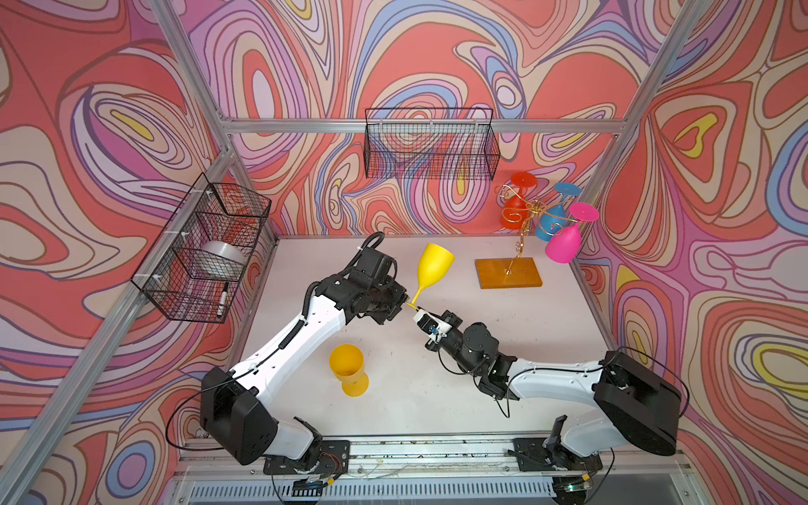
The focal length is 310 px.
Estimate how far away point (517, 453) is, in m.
0.737
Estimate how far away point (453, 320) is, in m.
0.705
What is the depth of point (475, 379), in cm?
64.5
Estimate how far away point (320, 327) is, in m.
0.491
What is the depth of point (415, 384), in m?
0.863
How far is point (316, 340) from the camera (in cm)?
49.7
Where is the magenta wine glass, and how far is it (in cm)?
(557, 250), 93.5 cm
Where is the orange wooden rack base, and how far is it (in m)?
(511, 272), 1.106 m
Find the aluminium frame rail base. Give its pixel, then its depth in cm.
(455, 469), 73.9 cm
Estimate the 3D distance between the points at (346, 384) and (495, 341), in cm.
46.0
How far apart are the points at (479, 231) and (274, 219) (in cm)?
81.9
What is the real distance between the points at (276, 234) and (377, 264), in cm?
82.6
